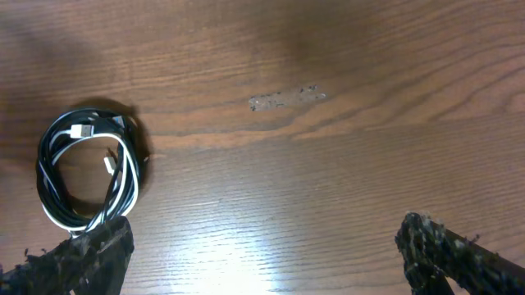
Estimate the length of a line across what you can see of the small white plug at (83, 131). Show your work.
Actual size ≈ 2.4 cm
Edges: (70, 131), (93, 131)
Size in pixels = 93 - 70 = 23 px
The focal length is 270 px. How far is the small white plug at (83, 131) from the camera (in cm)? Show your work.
Depth = focal length · actual size / size in pixels = 270 · 2.4 / 23 = 28.2 cm
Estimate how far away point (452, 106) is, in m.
0.277
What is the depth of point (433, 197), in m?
0.278
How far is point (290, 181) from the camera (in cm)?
28.6
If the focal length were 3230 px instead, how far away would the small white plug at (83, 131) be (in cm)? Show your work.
Depth = focal length · actual size / size in pixels = 3230 · 2.4 / 23 = 337.0 cm
